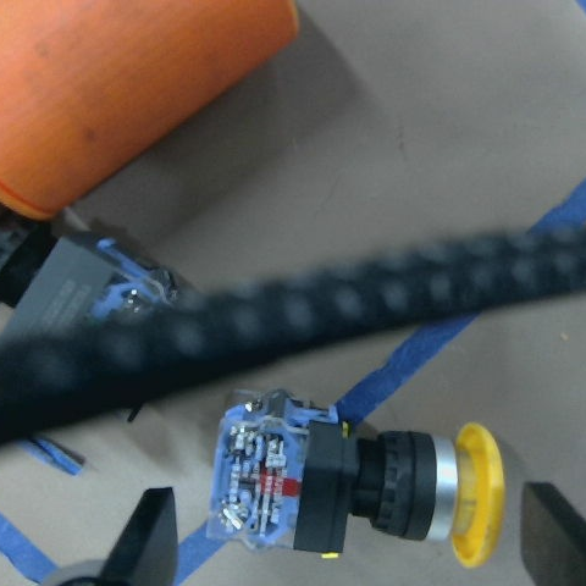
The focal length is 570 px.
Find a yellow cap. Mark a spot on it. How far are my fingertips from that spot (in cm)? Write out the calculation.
Where the fingertips would meet: at (344, 498), depth ≈ 16.0 cm
Yellow cap: at (482, 479), depth ≈ 14.9 cm
Forward = object depth - fingertip depth = 14.9 - 16.0 = -1.1 cm
Right of the fingertips ≈ 3.6 cm
Down from the fingertips ≈ -0.9 cm
Total distance = √(forward² + right² + down²) = √((-1.1)² + 3.6² + (-0.9)²) = 3.9 cm
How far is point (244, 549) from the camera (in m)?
0.18
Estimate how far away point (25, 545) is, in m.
0.17
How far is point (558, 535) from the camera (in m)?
0.12
